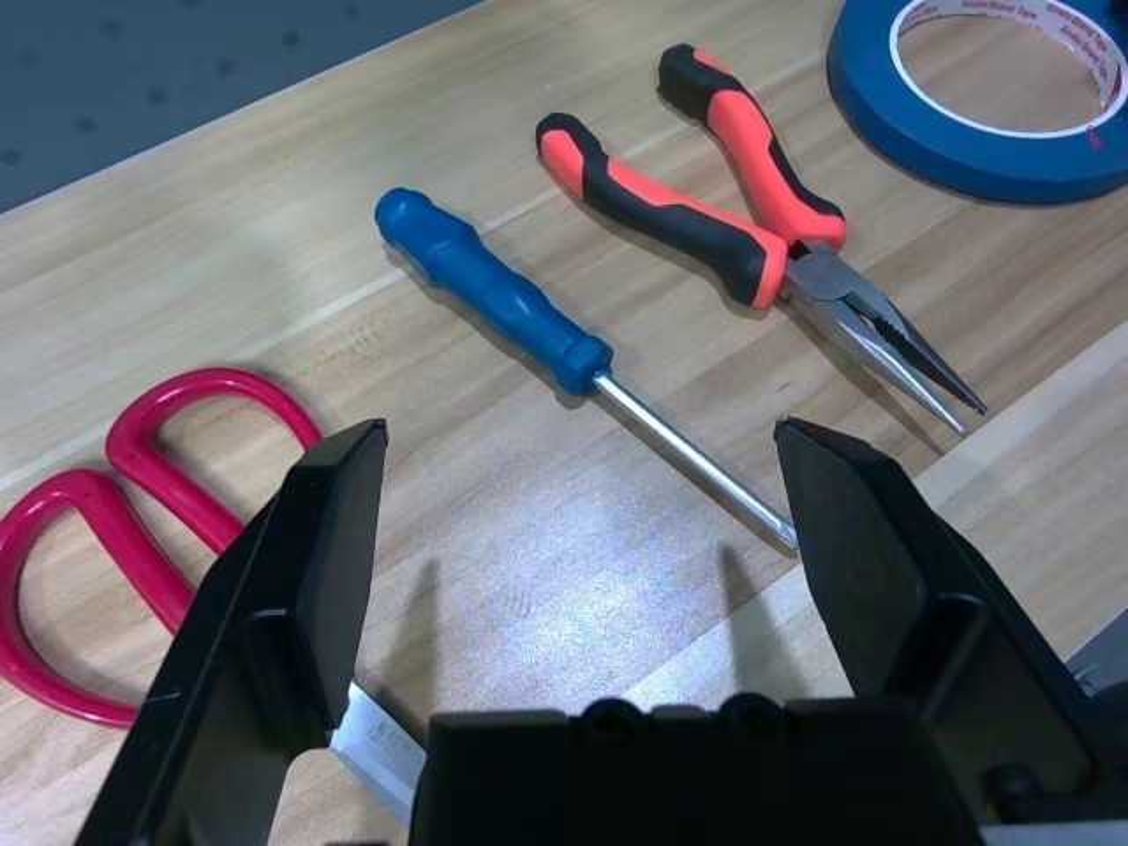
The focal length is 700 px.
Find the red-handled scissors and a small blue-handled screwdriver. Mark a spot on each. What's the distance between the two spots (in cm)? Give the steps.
Red-handled scissors: at (89, 492), depth ≈ 18.6 cm
Small blue-handled screwdriver: at (441, 242), depth ≈ 20.4 cm
Difference across the image ≈ 11.6 cm
Depth difference = 20.4 − 18.6 = 1.8 cm
Distance = √(difference across the image² + depth difference²) = √(11.6² + 1.8²) = 11.7 cm
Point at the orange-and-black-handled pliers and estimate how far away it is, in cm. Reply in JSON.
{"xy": [785, 256], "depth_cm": 20.7}
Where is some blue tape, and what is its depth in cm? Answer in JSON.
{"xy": [1067, 166], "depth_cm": 22.8}
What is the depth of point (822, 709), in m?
0.063
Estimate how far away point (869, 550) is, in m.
0.097
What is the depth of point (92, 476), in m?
0.188
